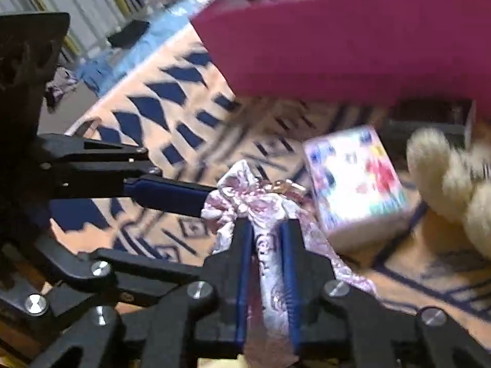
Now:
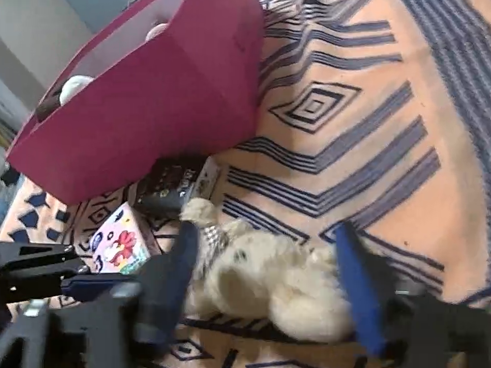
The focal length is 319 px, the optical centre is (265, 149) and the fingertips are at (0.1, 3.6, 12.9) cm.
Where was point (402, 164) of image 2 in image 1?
out of view
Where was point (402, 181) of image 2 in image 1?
out of view
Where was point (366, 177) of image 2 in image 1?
out of view
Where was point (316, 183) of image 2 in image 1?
out of view
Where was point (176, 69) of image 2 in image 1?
out of view
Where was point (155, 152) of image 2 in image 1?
[402, 88]
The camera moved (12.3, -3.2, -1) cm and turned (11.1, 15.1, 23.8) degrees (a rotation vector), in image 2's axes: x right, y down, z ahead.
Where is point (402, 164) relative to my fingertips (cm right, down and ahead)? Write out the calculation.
Match in image 1: out of view, so can't triangulate
Estimated depth: about 16.4 cm
Right of the camera: about 7.6 cm
Down from the camera: about 0.9 cm
From the fingertips = (right, down, depth) - fingertips = (7.6, 0.9, 16.4) - (0.1, 3.6, 12.9) = (7.5, -2.7, 3.5) cm
Would the fingertips close on that exact spot? no
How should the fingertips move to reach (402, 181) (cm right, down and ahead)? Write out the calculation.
Match in image 1: out of view, so can't triangulate
Estimated depth: about 15.8 cm
Right of the camera: about 7.3 cm
Down from the camera: about 1.7 cm
From the fingertips = (right, down, depth) - fingertips = (7.3, 1.7, 15.8) - (0.1, 3.6, 12.9) = (7.2, -1.9, 2.9) cm
Would the fingertips close on that exact spot? no
